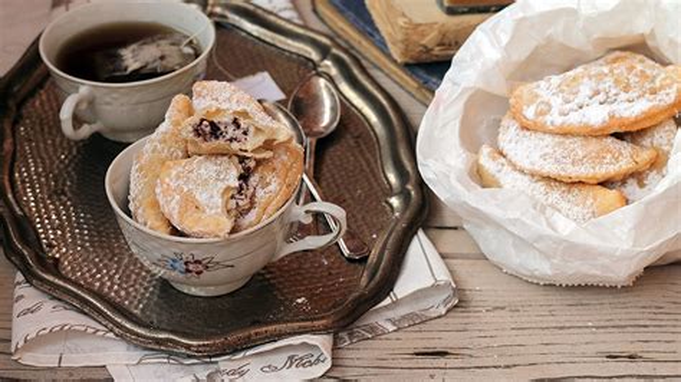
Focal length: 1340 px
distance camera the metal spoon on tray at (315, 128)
Close to 73.9 centimeters.
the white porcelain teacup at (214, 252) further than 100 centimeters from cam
No.
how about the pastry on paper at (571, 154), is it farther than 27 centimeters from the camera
Yes.
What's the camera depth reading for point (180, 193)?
Somewhere near 60.3 centimeters.
